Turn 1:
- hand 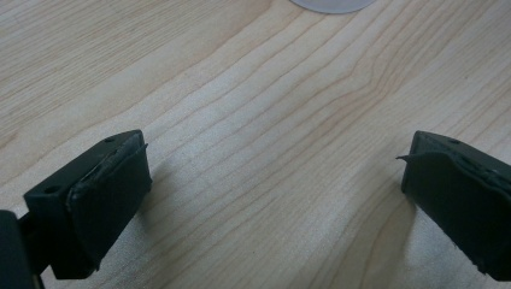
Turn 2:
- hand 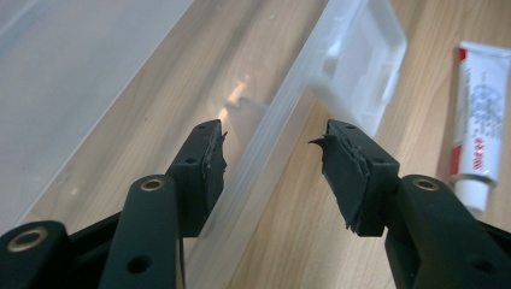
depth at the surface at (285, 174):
18 centimeters
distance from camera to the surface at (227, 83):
21 centimeters
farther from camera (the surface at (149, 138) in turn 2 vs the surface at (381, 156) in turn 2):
The surface at (149, 138) in turn 2
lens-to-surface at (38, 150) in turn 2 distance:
21 centimeters
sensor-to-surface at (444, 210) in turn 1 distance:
7 centimeters
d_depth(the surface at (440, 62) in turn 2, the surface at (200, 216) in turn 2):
12 centimeters
